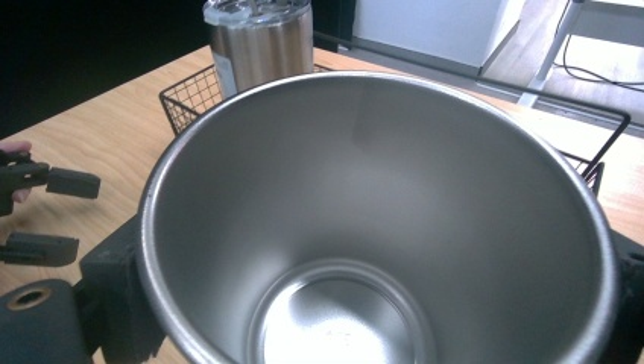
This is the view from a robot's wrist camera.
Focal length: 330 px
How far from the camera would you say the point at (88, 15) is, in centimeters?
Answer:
Approximately 84.1 cm
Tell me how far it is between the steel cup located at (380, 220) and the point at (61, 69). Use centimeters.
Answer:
Approximately 102.6 cm
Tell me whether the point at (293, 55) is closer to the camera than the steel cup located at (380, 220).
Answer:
No
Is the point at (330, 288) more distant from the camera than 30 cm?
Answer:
No
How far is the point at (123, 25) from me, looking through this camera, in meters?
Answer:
Approximately 0.912 m
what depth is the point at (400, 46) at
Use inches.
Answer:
Approximately 76.0 in
